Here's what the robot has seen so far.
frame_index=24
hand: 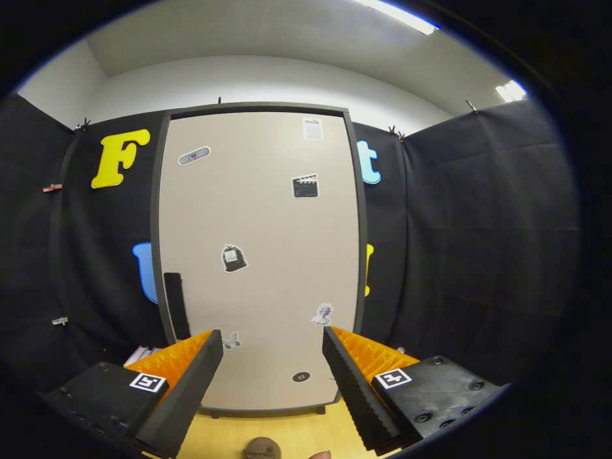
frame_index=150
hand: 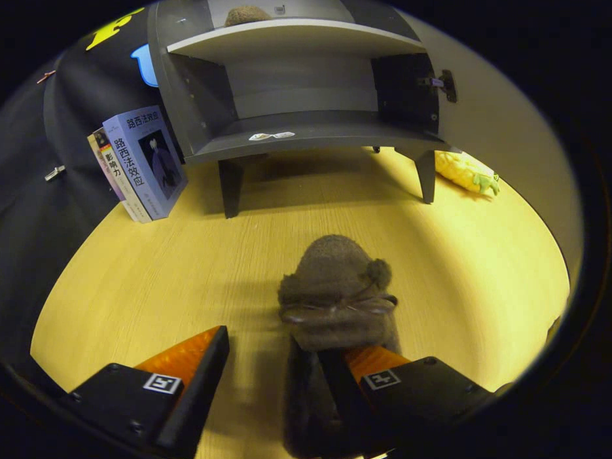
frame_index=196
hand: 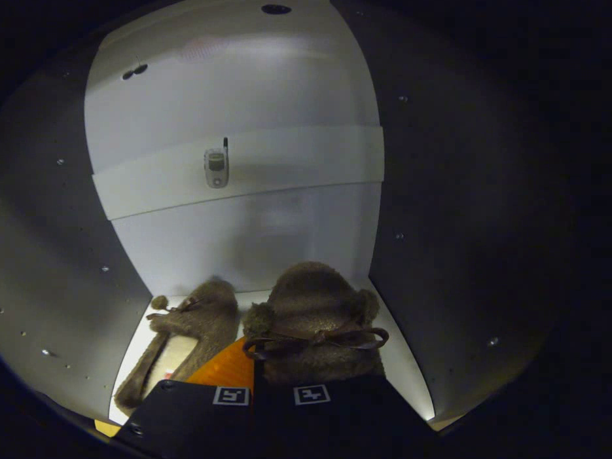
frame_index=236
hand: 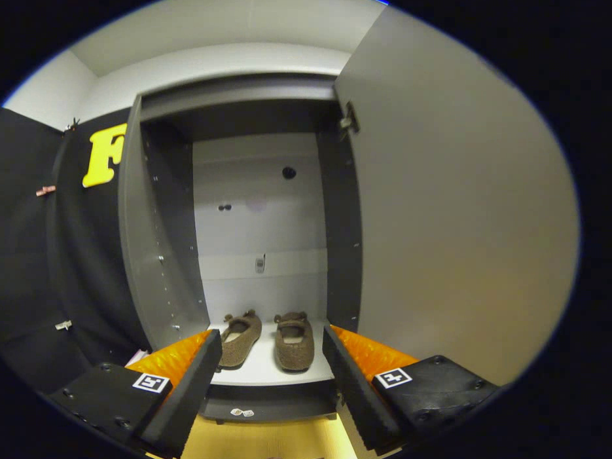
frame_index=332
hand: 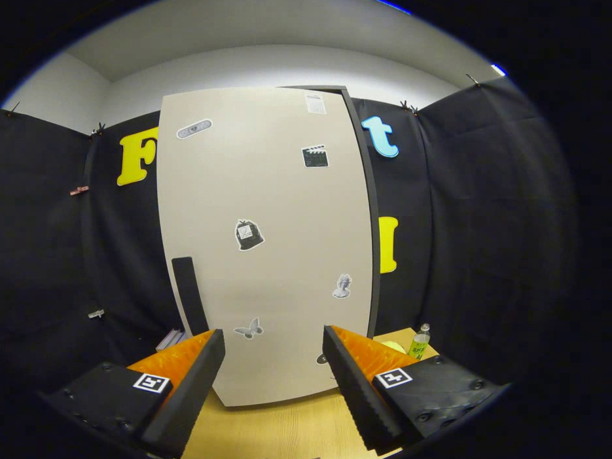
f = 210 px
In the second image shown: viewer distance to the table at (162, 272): 238 mm
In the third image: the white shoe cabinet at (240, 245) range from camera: 245 mm
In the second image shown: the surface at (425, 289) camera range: 206 mm
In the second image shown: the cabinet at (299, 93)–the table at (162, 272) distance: 500 mm
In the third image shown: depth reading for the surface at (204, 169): 193 mm
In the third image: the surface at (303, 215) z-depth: 238 mm
